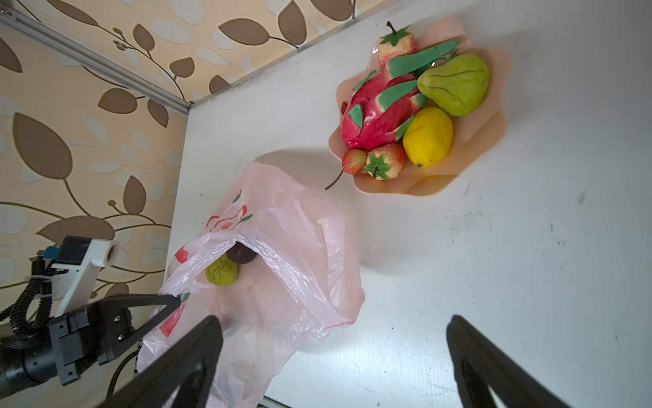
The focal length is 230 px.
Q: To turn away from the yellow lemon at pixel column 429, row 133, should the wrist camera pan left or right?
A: left
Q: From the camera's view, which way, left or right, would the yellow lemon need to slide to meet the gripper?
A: left
